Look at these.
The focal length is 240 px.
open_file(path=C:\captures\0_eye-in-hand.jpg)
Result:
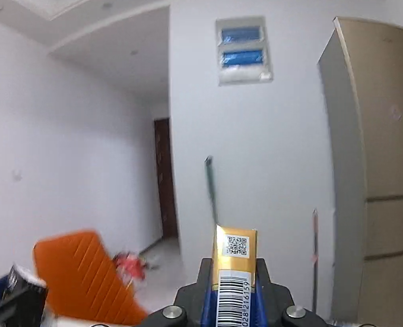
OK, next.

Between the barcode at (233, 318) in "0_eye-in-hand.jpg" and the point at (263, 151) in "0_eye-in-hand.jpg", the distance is 136cm.
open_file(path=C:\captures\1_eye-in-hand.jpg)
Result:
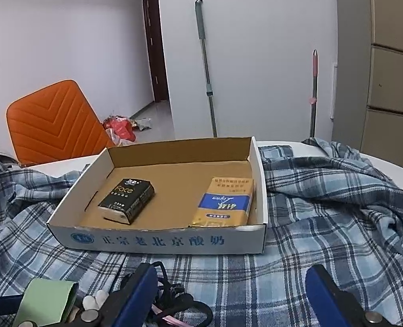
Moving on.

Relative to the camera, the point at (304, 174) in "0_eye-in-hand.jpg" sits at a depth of 132cm.
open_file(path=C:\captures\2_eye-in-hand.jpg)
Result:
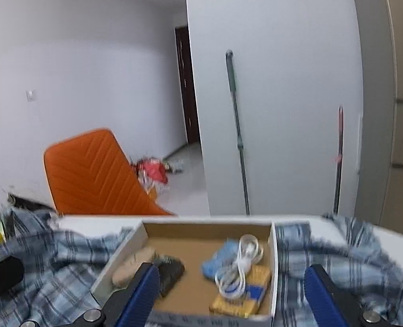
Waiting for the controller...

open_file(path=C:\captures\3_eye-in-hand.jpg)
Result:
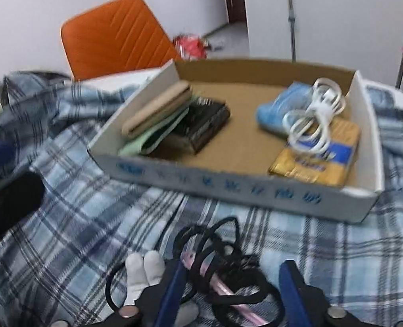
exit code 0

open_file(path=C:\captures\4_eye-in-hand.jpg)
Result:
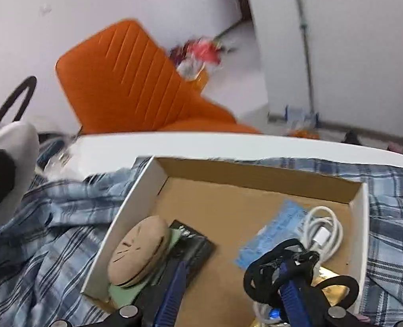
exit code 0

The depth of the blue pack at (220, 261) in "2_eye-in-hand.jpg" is 33cm.
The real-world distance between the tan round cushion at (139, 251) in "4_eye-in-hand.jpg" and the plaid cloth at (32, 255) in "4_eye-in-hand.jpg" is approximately 25cm.
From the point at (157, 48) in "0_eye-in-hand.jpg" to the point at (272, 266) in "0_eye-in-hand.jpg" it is 230cm.
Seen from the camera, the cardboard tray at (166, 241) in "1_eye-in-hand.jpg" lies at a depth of 22cm.
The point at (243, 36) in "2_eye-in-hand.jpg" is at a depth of 122cm.
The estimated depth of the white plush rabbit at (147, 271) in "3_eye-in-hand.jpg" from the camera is 13cm.
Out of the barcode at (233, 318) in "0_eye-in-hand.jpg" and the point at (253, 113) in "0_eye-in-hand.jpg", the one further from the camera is the point at (253, 113) in "0_eye-in-hand.jpg".
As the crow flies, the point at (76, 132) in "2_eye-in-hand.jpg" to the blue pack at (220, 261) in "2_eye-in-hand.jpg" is 217cm.
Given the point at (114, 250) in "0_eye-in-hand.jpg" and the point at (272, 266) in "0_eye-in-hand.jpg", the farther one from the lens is the point at (114, 250) in "0_eye-in-hand.jpg".
